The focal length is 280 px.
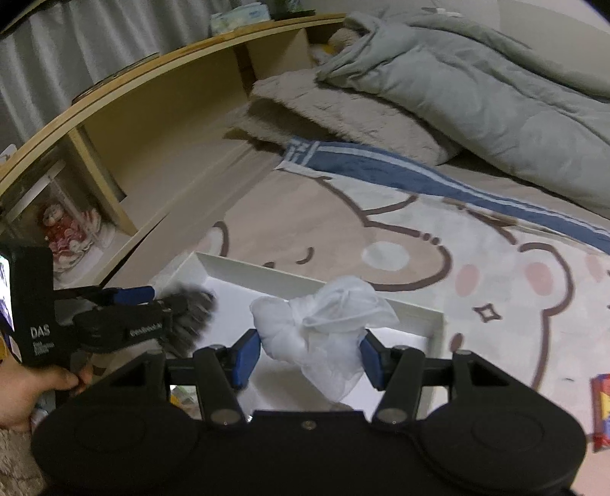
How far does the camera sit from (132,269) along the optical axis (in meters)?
0.446

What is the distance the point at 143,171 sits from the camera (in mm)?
665

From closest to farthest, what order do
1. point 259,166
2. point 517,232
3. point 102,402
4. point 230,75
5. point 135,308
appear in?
point 102,402, point 135,308, point 517,232, point 259,166, point 230,75

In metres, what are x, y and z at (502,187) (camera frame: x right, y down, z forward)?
(0.362, -0.147, 0.435)

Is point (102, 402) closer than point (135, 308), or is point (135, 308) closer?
point (102, 402)

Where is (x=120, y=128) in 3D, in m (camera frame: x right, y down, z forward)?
(-0.499, -0.357, 0.557)

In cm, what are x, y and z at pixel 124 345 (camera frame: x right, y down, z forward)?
(-12.9, 5.5, 16.1)

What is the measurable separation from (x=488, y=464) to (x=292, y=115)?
0.638 m

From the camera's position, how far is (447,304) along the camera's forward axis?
0.305 meters

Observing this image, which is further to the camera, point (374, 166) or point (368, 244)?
point (374, 166)

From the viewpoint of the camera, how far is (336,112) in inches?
18.59

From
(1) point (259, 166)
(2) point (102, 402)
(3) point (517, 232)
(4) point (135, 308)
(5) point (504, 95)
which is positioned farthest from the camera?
(1) point (259, 166)

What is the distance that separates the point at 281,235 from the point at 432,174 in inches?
10.91

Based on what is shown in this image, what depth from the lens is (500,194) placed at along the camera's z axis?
41.9 cm

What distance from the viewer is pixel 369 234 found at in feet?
1.297

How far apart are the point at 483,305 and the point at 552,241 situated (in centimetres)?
15.0

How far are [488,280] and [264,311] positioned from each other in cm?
29.4

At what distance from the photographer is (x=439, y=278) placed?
328 mm

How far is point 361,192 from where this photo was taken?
44.3cm

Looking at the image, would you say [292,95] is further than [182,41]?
No

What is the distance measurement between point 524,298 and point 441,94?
37.1 centimetres

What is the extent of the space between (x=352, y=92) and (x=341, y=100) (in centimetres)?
2.8

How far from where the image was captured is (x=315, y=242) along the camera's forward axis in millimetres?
402
